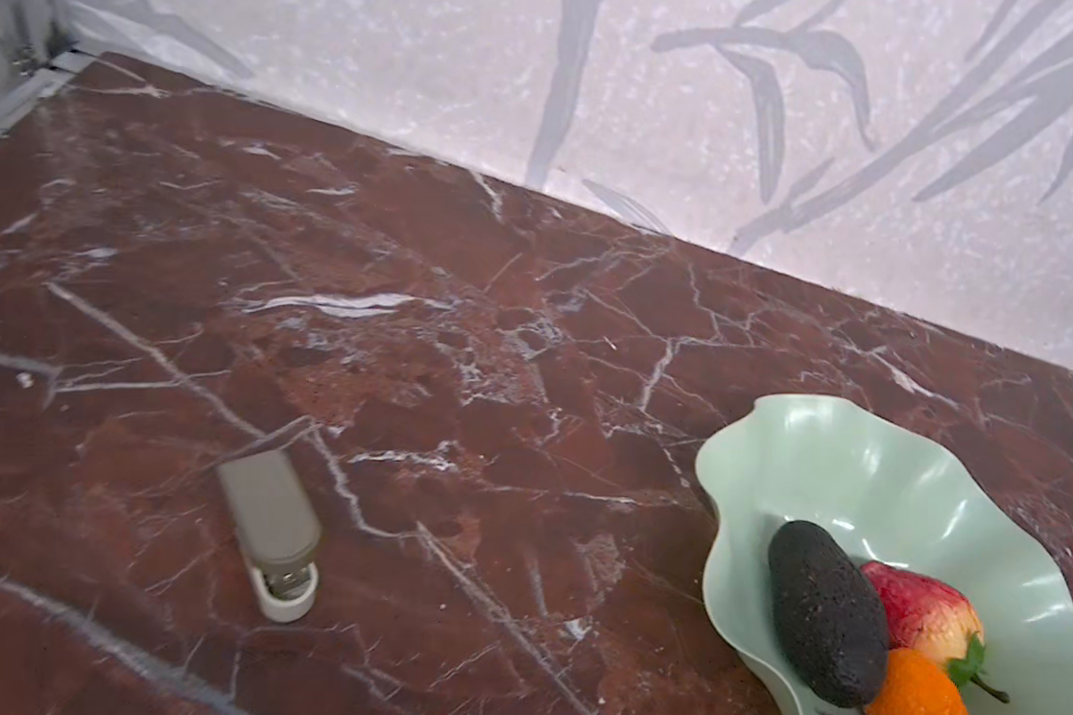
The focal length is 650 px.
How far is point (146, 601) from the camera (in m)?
0.259
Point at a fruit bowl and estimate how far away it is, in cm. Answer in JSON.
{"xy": [808, 458], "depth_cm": 38.7}
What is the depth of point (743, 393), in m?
0.472
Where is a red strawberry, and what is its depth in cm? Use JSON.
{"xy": [936, 626], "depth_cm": 33.0}
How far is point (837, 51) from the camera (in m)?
0.511
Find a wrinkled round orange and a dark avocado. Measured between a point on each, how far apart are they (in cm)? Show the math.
Wrinkled round orange: at (917, 702), depth: about 29.7 cm
Dark avocado: at (827, 606), depth: about 31.2 cm
Difference in the image plane: about 5.1 cm
Depth difference = 31.2 - 29.7 = 1.5 cm
Distance = sqrt(difference in the image plane^2 + depth difference^2) = sqrt(5.1^2 + 1.5^2) = 5.3 cm
